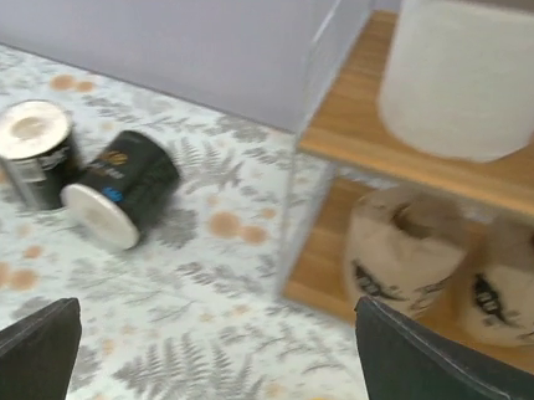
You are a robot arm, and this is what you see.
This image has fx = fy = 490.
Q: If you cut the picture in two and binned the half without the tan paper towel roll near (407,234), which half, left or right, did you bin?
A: Left
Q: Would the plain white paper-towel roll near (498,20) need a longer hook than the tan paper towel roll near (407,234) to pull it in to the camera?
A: No
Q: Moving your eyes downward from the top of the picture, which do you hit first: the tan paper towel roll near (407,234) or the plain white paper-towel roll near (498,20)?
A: The plain white paper-towel roll
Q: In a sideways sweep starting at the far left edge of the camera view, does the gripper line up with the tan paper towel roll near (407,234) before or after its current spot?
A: After
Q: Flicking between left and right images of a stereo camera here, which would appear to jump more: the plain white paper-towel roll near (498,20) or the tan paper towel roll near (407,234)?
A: The plain white paper-towel roll
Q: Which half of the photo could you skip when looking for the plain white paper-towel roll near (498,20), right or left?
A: Left
